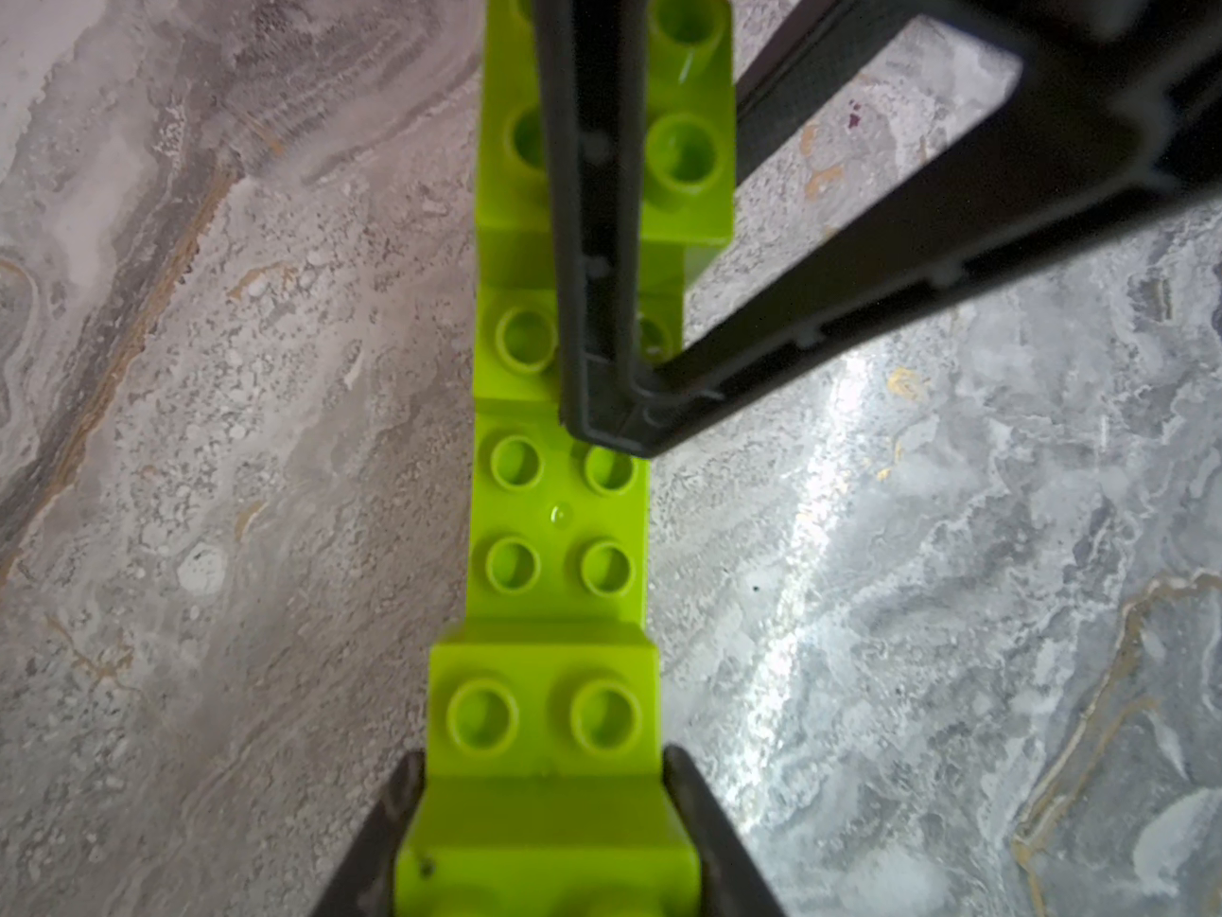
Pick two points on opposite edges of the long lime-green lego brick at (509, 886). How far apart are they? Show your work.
Physical size: about 3.2 cm
Edge pixels: (395, 886), (700, 886)
Apparent size = 700 - 395 = 305 px
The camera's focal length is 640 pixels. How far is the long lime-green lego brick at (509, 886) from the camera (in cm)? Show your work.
Distance = focal length * physical size / apparent size = 640 * 3.2 / 305 = 6.7 cm
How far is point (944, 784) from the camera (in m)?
0.152
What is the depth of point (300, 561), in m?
0.144
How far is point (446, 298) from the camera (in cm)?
15.3
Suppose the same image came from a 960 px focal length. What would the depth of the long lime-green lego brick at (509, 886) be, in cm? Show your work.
Distance = focal length * physical size / apparent size = 960 * 3.2 / 305 = 10.1 cm
